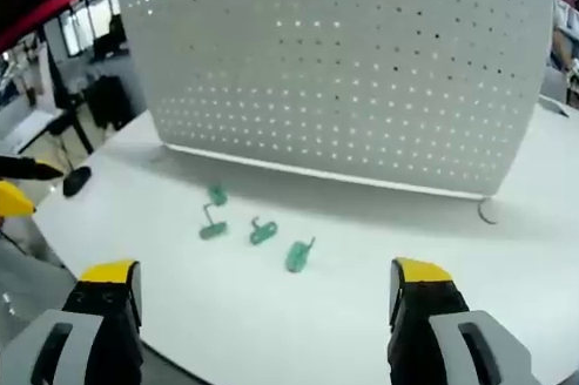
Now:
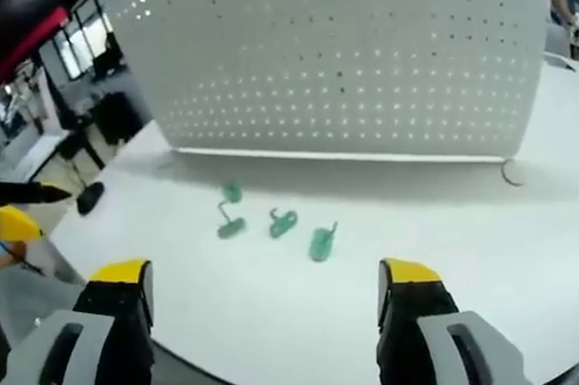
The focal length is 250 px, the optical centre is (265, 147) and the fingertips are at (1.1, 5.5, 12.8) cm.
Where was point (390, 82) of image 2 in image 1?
[384, 112]
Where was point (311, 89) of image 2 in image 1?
[307, 108]
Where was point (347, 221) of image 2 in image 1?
[324, 237]
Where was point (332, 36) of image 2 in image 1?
[336, 61]
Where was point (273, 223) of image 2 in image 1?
[253, 231]
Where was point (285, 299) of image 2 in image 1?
[260, 305]
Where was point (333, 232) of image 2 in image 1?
[310, 247]
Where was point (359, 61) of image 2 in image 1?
[357, 88]
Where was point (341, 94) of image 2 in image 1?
[334, 116]
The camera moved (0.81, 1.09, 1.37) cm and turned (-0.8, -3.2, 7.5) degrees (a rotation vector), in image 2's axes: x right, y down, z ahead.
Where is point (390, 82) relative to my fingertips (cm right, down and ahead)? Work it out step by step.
Same point in image 1: (384, 112)
Lens distortion: too large to triangulate
Depth by eye ≈ 29.3 cm
Right of the camera ≈ 16.6 cm
Down from the camera ≈ -8.6 cm
Offset = (right, down, depth) − fingertips = (16.6, -8.6, 29.3) − (1.1, 5.5, 12.8) = (15.5, -14.1, 16.5) cm
If I closed now, would that point be between the fingertips? no
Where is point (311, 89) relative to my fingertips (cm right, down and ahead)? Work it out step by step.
Same point in image 1: (307, 108)
Lens distortion: small
Without the rotation = (307, 108) rotated by (0.8, 3.2, -7.5) degrees = (316, 98)
Disparity in y = 98 − 89 = 9 px, too small to triangulate
Depth by eye ≈ 34.5 cm
Right of the camera ≈ 6.6 cm
Down from the camera ≈ -8.2 cm
Offset = (right, down, depth) − fingertips = (6.6, -8.2, 34.5) − (1.1, 5.5, 12.8) = (5.5, -13.7, 21.7) cm
If I closed now, would that point be between the fingertips? no
